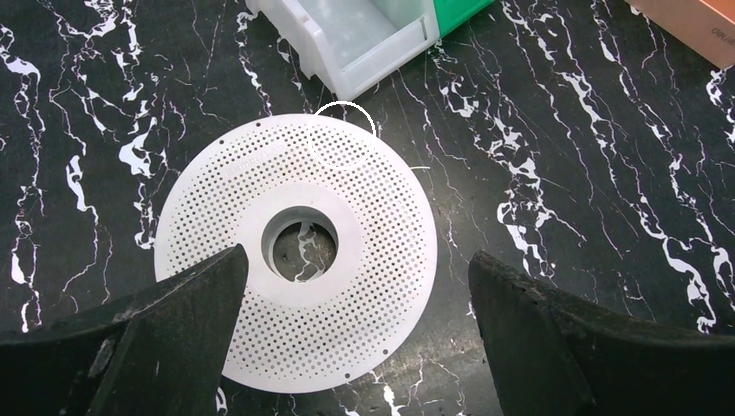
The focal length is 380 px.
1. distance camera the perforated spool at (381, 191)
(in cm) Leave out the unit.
28.0
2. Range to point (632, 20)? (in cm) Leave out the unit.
42.0
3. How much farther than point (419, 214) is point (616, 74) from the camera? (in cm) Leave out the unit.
12.4
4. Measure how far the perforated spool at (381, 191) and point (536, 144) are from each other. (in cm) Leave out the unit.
19.4
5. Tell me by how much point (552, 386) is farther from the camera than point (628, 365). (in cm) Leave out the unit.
2.4
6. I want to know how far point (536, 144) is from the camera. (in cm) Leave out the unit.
37.5
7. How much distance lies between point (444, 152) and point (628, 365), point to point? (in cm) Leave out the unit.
31.7
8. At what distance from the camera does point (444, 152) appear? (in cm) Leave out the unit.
36.4
